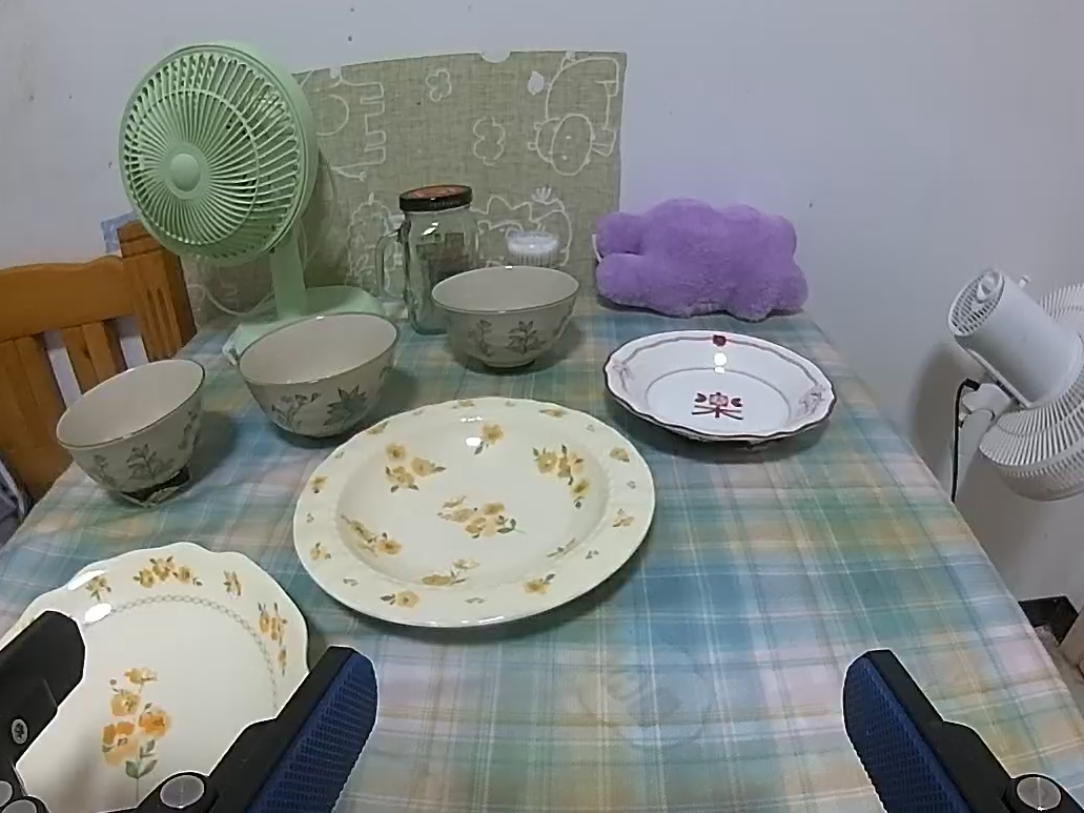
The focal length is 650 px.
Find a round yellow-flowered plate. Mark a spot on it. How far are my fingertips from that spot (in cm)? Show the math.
Where the fingertips would meet: at (613, 657), depth ~ 12.9 cm
Round yellow-flowered plate: at (473, 509), depth ~ 38.9 cm
Ahead = object depth - fingertip depth = 38.9 - 12.9 = 26.0 cm
Right of the fingertips ~ -8.3 cm
Down from the fingertips ~ -1.8 cm
Distance = sqrt(ahead**2 + right**2 + down**2) = sqrt(26.0**2 + (-8.3)**2 + (-1.8)**2) = 27.4 cm
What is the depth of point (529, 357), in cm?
53.9
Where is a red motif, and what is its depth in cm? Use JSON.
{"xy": [718, 389], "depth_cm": 52.1}
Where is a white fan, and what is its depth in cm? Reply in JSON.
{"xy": [1054, 381], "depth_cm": 60.9}
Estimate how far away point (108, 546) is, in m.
0.347
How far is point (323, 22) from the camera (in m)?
0.530
